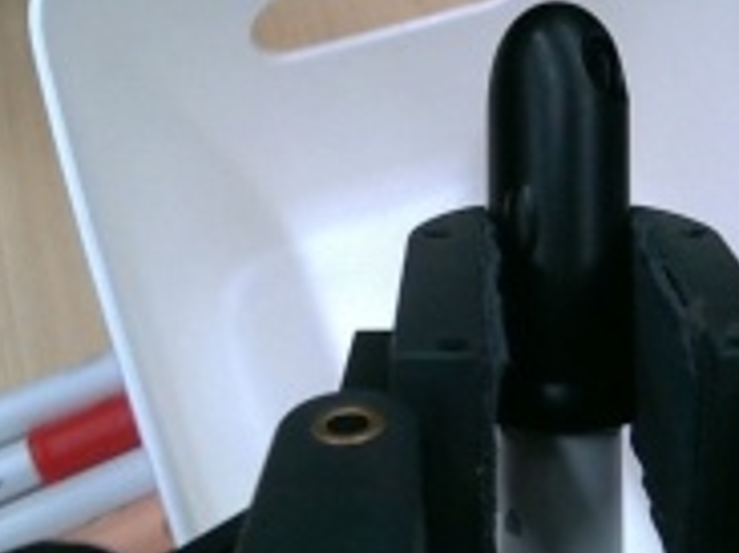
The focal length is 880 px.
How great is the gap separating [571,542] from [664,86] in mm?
204

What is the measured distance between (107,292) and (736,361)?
100 mm

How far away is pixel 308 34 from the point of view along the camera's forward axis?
14.02 inches

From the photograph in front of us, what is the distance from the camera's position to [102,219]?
0.568 feet

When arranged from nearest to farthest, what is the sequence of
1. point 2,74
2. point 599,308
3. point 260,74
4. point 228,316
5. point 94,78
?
point 599,308, point 94,78, point 260,74, point 228,316, point 2,74

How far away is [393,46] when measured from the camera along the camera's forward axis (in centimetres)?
25.1

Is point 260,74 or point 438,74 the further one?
point 438,74

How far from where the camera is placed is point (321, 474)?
65mm

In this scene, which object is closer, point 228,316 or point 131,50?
point 131,50

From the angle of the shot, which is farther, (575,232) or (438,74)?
(438,74)

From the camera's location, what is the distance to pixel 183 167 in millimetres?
251

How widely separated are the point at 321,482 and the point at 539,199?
0.152 feet

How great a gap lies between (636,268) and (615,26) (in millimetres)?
191

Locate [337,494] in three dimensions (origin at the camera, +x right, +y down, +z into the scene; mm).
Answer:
(-2, 15, 63)

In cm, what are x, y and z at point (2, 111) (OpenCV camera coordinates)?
(-13.2, -6.1, 33.5)

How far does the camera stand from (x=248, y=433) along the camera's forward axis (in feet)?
0.919

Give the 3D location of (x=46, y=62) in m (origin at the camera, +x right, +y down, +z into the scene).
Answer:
(-0.056, -0.038, 0.160)

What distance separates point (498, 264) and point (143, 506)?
0.186 metres

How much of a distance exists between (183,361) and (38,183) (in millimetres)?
93

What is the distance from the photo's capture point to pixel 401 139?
0.291 meters

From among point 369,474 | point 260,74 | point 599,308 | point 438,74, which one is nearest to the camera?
point 369,474

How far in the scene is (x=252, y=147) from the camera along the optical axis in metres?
0.264

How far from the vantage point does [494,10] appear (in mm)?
255
